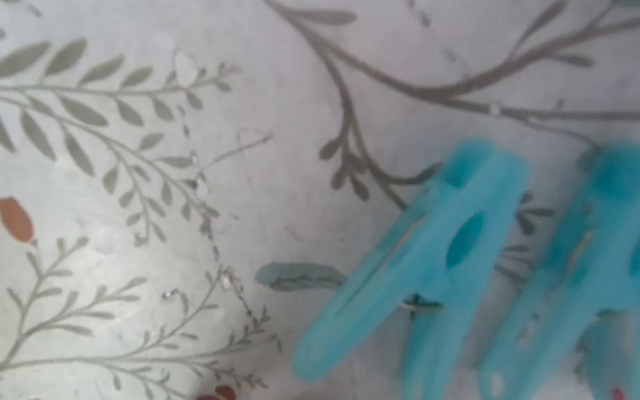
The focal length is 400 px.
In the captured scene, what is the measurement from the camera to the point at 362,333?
78mm

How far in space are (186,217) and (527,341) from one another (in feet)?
0.24

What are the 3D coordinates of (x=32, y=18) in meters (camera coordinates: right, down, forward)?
(-0.051, -0.030, 0.065)

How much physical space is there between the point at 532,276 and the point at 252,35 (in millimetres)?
74

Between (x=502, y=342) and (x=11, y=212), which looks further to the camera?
(x=502, y=342)

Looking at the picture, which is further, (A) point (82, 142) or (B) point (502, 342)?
(B) point (502, 342)

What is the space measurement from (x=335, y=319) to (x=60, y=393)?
0.07m

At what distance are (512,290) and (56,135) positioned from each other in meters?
0.10

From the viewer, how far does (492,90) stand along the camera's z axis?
7.9 centimetres

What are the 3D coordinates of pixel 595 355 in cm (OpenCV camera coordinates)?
(6.1, 3.3, 9.7)

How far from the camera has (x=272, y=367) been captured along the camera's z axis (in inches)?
3.61

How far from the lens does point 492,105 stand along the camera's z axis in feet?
0.26

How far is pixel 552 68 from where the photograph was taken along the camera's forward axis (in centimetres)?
7.9

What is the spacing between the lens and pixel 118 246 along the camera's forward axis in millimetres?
79

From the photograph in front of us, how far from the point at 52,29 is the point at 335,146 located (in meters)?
0.06

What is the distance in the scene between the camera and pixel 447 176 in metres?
0.08

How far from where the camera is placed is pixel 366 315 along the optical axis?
0.08m

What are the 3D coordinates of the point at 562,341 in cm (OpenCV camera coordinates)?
(4.6, 2.6, 8.3)

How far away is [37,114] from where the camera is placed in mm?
70

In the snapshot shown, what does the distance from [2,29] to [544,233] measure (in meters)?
0.11
